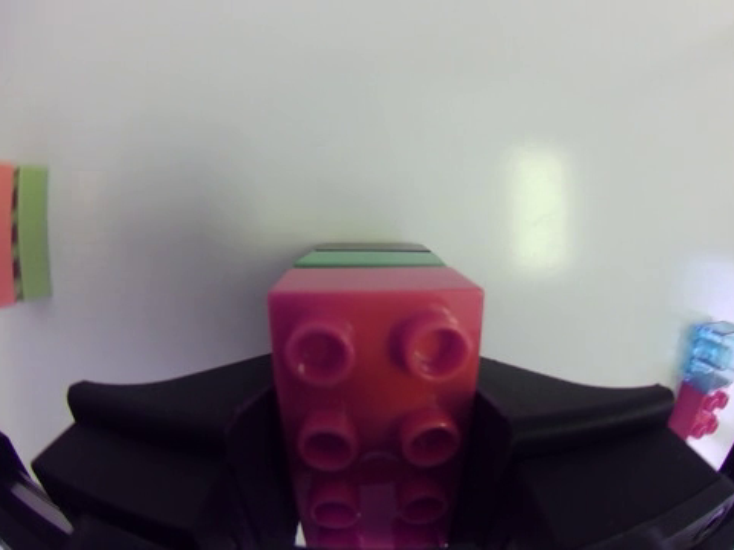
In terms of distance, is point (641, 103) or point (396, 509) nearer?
point (396, 509)

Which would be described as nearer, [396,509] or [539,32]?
[396,509]

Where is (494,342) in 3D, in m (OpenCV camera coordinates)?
(0.045, 0.025, 0.117)

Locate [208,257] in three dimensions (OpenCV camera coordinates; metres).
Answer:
(-0.056, -0.006, 0.113)

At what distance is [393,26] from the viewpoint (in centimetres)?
10.0

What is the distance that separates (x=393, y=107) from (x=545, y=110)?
0.183 feet

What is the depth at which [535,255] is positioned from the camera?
112mm

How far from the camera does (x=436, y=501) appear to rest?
0.214 feet

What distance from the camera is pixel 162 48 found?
0.10m

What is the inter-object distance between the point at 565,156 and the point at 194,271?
0.14 meters

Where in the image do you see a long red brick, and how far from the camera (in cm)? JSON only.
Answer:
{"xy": [376, 401], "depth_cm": 6.2}

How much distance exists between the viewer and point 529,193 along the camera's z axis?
0.357 ft

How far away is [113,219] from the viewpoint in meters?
0.11

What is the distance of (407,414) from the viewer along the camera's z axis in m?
0.06

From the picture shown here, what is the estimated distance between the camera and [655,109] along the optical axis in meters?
0.10

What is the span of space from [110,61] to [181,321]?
120 millimetres

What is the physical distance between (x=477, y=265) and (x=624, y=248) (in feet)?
0.22

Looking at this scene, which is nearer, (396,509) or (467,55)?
(396,509)
